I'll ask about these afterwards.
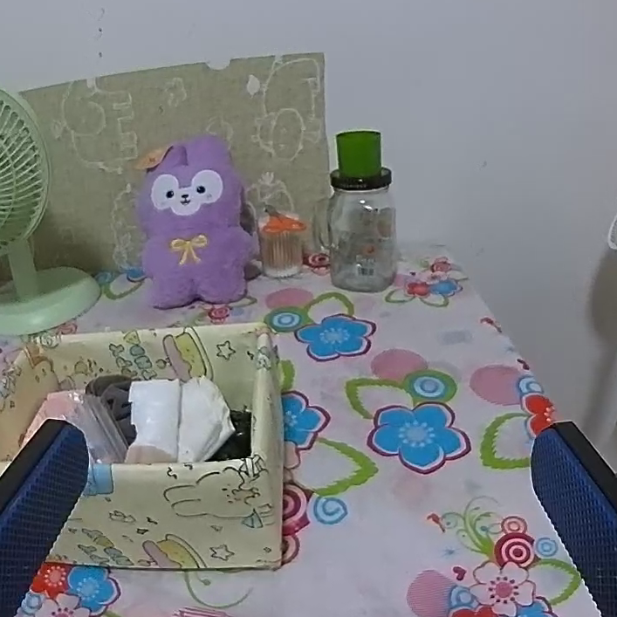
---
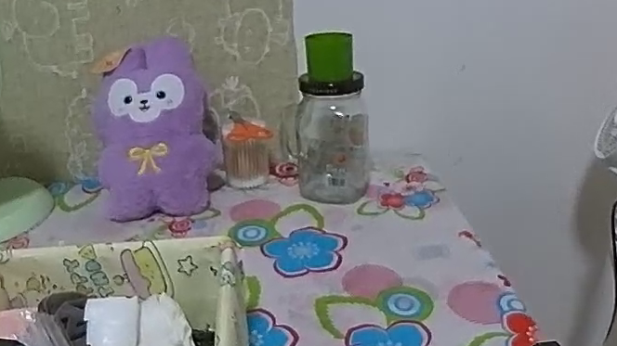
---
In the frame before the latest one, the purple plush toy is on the left.
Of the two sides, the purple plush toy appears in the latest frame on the left.
